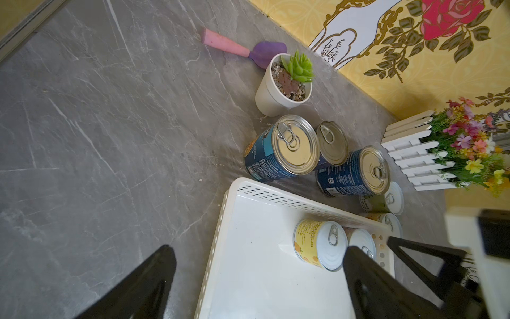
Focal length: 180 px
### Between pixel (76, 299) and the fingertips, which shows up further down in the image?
Pixel (76, 299).

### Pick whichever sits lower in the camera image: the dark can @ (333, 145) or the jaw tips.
The jaw tips.

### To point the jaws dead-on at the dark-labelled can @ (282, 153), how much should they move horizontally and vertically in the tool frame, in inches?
Right: 1.5 inches, down: 0.9 inches.

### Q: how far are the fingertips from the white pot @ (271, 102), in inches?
10.9 inches.

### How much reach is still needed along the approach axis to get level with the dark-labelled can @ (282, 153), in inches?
6.4 inches.

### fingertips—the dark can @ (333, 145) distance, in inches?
10.0 inches.

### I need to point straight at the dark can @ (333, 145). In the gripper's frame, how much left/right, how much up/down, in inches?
Right: 5.2 inches, down: 1.4 inches.

